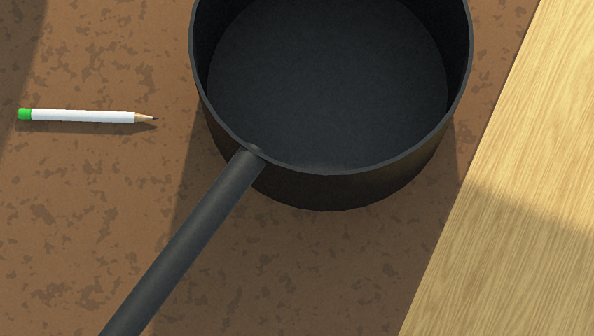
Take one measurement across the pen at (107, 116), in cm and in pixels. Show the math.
Physical size ≈ 10.8 cm
Edge pixels: (17, 113), (158, 118)
Size in pixels = sqrt((158 - 17)^2 + (118 - 113)^2) = 141 px
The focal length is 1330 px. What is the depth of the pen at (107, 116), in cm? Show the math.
Depth = focal length * physical size / size in pixels = 1330 * 10.8 / 141 = 101.9 cm
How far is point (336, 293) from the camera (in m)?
0.999
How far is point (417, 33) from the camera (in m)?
1.052
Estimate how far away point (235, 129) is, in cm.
103.0
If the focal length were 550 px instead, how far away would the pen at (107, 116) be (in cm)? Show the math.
Depth = focal length * physical size / size in pixels = 550 * 10.8 / 141 = 42.1 cm
